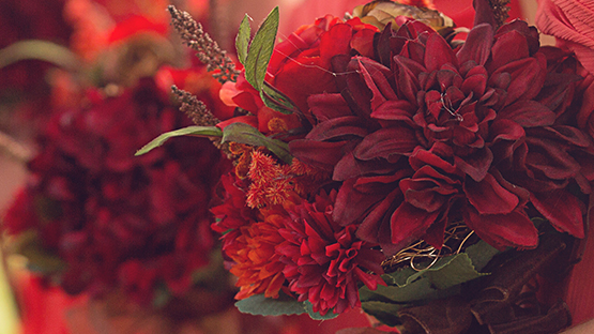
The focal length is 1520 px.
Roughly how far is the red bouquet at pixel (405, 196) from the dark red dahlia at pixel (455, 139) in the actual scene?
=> 3.5 centimeters
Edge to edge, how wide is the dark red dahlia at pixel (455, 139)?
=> 13.8 centimeters
